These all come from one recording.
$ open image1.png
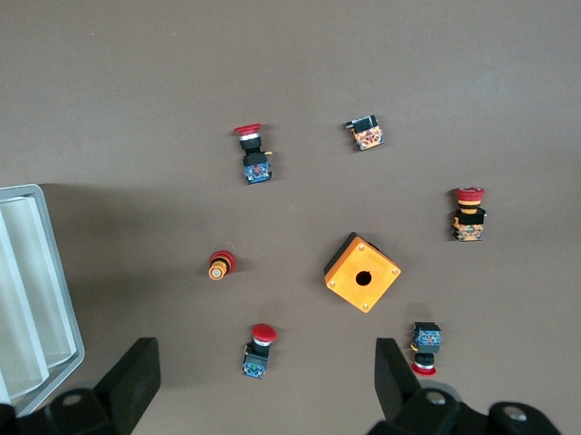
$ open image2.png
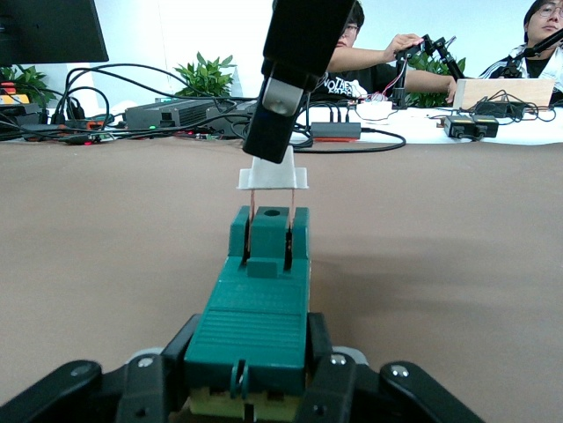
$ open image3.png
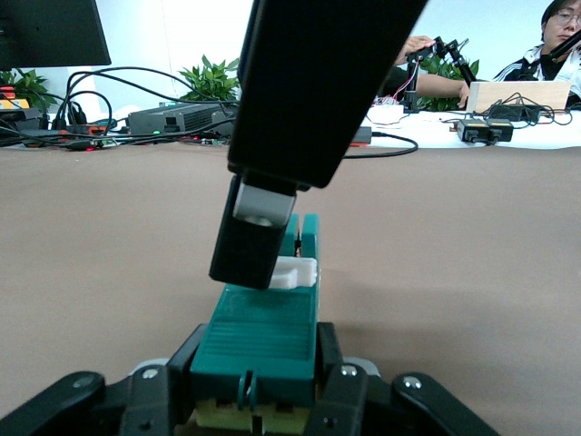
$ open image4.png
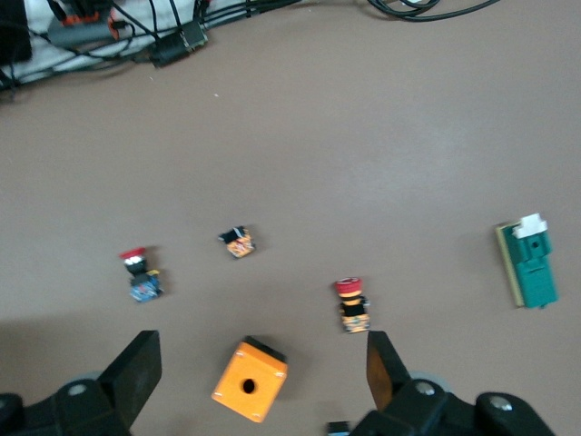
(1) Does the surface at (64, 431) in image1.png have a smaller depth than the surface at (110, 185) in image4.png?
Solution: yes
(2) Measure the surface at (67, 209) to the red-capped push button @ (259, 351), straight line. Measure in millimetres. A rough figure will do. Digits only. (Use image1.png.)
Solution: 358
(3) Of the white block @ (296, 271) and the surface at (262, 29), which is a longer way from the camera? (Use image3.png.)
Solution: white block @ (296, 271)
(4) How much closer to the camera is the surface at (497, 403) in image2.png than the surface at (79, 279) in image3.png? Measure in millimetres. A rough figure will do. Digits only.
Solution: 96
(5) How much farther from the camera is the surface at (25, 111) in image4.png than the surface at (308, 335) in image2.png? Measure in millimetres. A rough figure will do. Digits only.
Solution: 413
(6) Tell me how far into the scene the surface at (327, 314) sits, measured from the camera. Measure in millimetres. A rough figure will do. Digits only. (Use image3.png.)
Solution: 196
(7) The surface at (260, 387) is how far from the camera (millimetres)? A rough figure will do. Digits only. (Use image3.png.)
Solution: 118
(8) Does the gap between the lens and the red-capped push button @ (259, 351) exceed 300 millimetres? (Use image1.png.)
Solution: yes
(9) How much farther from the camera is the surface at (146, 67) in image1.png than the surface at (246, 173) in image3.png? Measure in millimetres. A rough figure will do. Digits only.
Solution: 393
